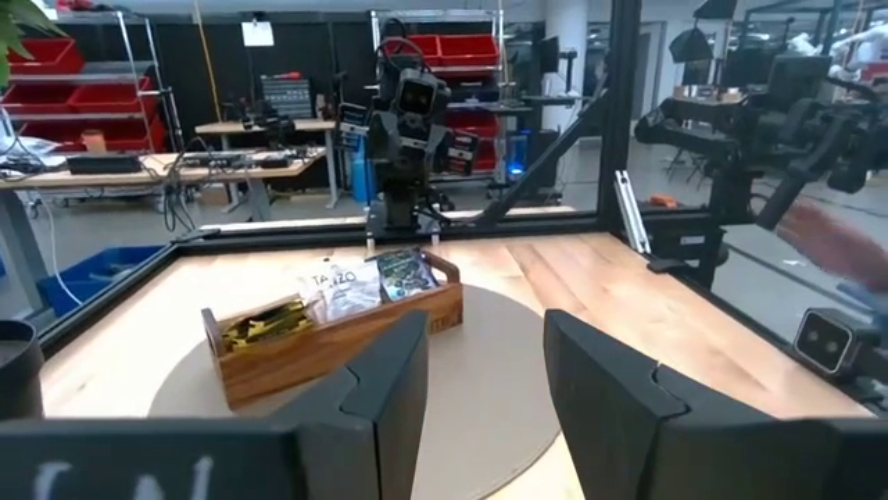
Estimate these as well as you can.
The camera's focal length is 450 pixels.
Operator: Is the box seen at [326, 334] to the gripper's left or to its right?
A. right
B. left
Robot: B. left
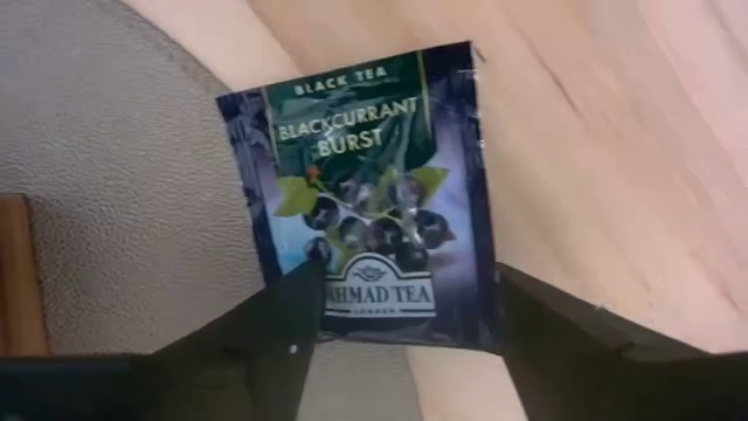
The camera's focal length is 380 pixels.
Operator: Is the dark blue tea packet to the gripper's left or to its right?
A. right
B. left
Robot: B. left
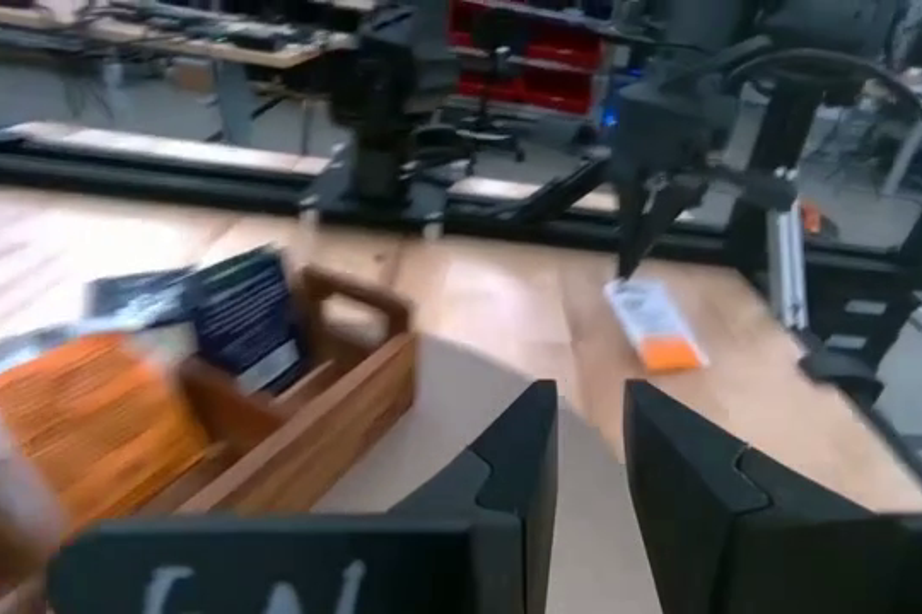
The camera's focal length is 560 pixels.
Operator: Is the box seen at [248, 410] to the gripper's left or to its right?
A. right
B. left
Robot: B. left
